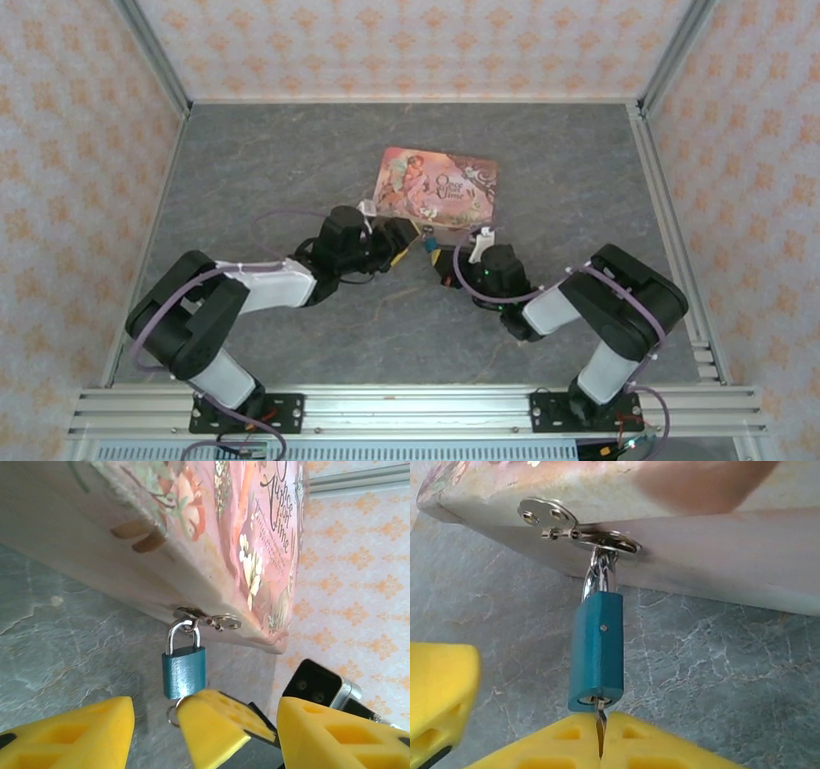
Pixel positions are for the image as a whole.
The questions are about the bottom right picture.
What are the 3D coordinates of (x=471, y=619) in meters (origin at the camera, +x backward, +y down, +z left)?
(-0.312, 0.003, 0.113)

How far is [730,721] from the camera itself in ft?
0.427

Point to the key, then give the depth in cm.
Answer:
(599, 724), 8.6 cm

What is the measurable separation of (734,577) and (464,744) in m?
0.210

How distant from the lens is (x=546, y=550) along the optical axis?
0.558 ft

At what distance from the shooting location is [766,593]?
0.114 metres

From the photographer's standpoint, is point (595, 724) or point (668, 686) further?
point (668, 686)

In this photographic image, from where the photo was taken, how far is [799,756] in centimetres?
11.3

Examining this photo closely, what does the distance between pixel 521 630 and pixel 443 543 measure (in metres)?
0.263

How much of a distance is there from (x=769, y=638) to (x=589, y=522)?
0.072 meters

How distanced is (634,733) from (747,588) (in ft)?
0.184

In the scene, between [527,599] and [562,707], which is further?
[527,599]

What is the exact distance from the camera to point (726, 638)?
5.54 inches

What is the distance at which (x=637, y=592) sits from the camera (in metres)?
0.181

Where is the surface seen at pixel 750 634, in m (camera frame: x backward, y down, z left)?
(-0.135, 0.006, -0.045)

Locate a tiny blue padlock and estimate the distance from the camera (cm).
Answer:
(598, 652), 9.2 cm

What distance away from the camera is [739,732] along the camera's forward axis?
0.417 ft

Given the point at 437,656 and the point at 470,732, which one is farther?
the point at 470,732

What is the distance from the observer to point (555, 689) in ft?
0.663
